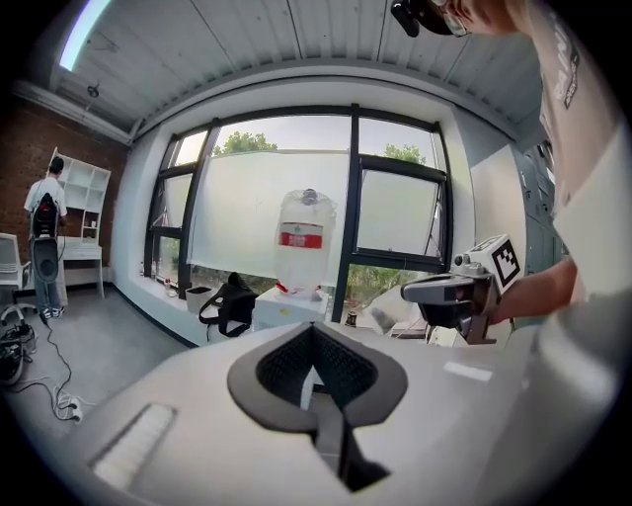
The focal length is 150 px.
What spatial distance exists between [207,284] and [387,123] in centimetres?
262.7

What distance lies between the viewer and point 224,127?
1.420m

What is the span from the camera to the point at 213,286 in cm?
141.8

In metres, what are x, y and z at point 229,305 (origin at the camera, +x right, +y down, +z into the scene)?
(-0.611, 0.393, 0.962)

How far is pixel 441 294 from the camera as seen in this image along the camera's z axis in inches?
6.41

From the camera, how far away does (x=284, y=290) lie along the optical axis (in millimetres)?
629

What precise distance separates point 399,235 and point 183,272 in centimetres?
225.3

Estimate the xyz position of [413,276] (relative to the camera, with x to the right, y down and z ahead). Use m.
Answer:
(0.915, 0.227, 1.220)

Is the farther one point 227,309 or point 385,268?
point 385,268

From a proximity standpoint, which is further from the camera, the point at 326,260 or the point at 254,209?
the point at 254,209

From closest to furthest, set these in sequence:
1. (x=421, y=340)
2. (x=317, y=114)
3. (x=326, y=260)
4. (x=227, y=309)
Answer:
1. (x=326, y=260)
2. (x=227, y=309)
3. (x=421, y=340)
4. (x=317, y=114)

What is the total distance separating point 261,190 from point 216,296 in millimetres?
1025

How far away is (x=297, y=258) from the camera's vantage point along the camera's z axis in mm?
596

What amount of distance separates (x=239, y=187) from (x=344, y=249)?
3.942ft

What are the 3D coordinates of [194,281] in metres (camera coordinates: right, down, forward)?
(-1.396, 0.344, 1.447)

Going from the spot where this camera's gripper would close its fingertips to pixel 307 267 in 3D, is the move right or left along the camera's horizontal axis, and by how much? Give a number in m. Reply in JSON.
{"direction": "left", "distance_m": 0.034}

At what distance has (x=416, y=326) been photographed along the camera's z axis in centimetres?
120.2

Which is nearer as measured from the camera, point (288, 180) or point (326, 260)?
point (326, 260)

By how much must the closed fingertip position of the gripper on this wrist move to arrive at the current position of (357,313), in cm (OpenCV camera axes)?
(38.3, 50.1, 113.4)

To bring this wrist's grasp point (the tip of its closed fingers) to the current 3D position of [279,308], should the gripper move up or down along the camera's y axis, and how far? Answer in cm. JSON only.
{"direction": "down", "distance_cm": 17.8}

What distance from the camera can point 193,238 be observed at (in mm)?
1421

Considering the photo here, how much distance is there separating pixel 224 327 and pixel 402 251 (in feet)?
5.177

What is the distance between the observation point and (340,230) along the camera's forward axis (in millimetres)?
1242

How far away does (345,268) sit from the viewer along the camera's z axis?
1141 millimetres

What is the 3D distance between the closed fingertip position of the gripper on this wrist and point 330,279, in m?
1.148

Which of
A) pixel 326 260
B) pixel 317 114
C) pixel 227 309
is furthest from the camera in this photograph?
pixel 317 114

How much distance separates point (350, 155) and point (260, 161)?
886 mm
